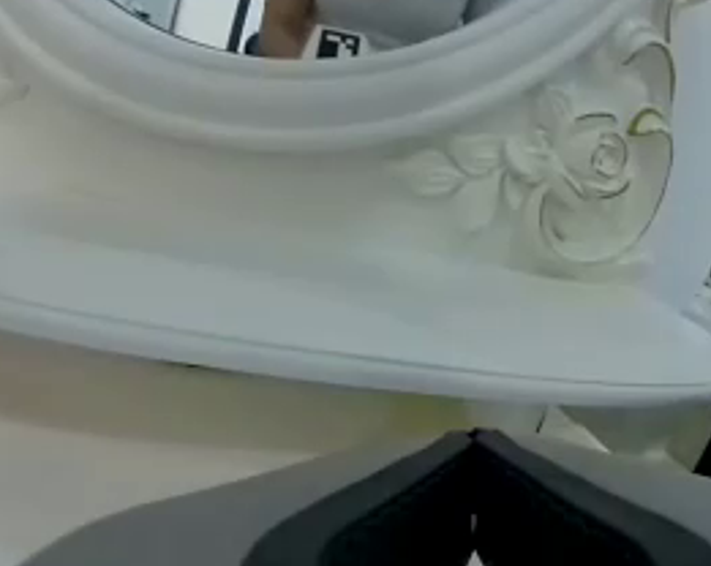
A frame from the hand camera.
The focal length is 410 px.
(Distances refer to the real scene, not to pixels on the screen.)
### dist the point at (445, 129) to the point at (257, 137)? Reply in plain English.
The Euclidean distance from the point at (445, 129) to the point at (257, 137) measures 10.9 cm.

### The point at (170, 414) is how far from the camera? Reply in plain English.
From the viewpoint of this photo, the point at (170, 414) is 23.5 cm away.

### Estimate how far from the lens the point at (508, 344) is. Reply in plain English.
The distance between the lens and the point at (508, 344) is 19.1 cm.

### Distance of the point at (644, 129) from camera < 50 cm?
Yes.

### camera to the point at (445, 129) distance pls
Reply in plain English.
The estimated depth of the point at (445, 129) from the camera is 23.3 cm.

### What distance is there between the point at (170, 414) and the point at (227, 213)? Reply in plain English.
The distance from the point at (170, 414) to the point at (227, 213) is 11.9 cm.

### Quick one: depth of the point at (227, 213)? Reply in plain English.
The distance between the camera and the point at (227, 213) comes out to 24.7 cm.

